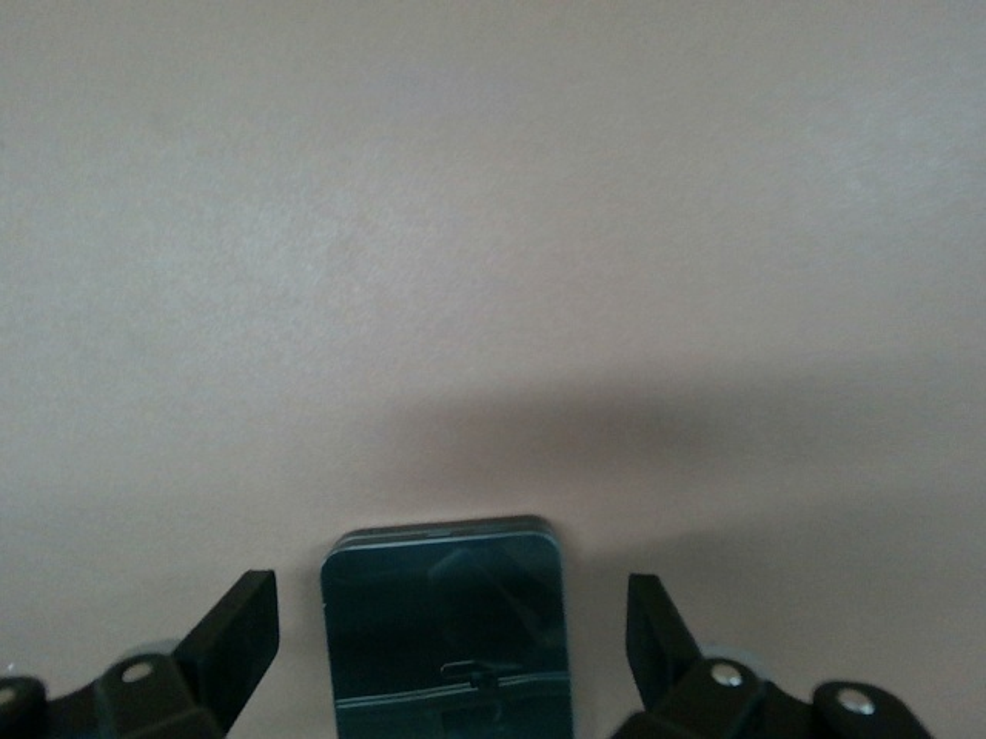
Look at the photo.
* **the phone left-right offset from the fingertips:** 4 millimetres to the left
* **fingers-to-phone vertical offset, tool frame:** 12 millimetres down
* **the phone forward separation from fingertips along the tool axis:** 10 millimetres
